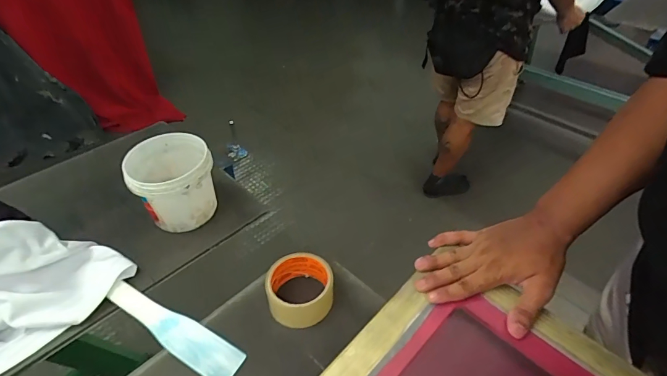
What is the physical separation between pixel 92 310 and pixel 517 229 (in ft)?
1.89

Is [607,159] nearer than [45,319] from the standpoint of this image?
Yes

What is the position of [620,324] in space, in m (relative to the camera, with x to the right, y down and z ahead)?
(0.468, 0.223, 0.623)

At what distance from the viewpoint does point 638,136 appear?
413 millimetres

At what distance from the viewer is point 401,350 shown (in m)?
0.42

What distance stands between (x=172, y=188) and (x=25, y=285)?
0.732 ft

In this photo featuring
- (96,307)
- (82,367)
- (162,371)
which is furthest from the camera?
(82,367)

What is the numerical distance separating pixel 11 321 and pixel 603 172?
2.428 ft

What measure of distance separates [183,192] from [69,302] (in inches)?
8.21

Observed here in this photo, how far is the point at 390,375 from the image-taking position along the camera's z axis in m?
0.41

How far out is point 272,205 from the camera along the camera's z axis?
71.12 inches

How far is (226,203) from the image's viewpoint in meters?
0.67

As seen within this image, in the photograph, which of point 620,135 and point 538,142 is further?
point 538,142

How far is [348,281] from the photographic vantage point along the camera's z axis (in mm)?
564

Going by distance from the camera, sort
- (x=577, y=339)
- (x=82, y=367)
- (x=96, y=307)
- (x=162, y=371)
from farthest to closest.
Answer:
(x=82, y=367)
(x=96, y=307)
(x=162, y=371)
(x=577, y=339)

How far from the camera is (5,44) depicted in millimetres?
1828

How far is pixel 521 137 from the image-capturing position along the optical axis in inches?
80.08

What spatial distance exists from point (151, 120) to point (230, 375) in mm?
2394

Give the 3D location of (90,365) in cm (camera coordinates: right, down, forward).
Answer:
(-67.5, 49.3, 106.4)

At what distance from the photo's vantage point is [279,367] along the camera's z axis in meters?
0.48

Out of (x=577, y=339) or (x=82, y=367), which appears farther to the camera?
(x=82, y=367)

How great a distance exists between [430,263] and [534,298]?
0.394 ft

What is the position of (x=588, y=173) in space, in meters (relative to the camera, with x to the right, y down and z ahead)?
(0.297, -0.017, 0.447)
